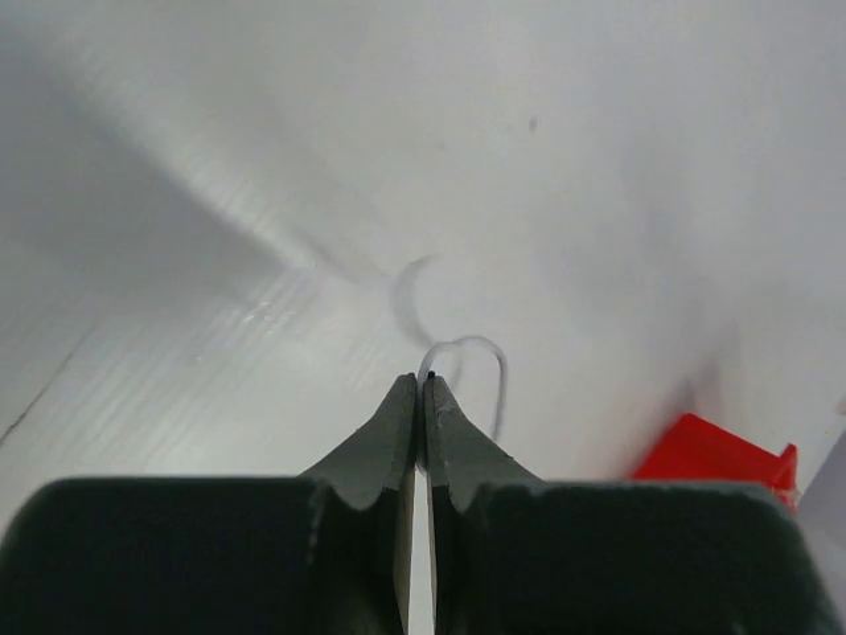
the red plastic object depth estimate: 39.6 cm
